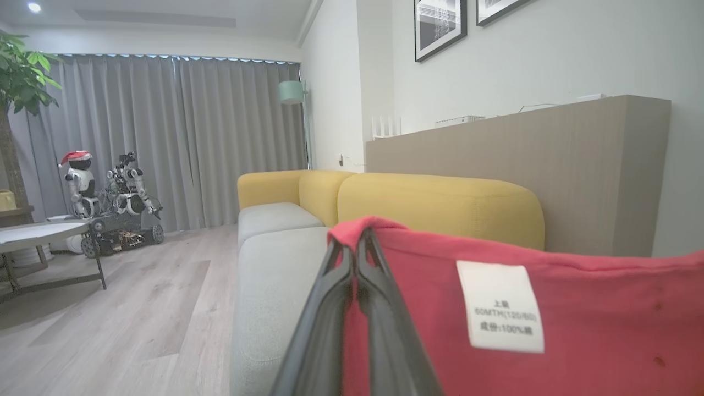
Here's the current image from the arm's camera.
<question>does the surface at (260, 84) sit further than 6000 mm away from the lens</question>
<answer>No.</answer>
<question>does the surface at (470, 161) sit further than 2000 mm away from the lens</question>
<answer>No.</answer>
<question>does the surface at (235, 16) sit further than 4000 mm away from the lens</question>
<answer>No.</answer>
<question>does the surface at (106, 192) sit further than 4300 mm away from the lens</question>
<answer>No.</answer>
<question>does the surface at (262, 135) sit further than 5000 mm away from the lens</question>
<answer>No.</answer>
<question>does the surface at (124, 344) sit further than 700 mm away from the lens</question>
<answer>Yes.</answer>
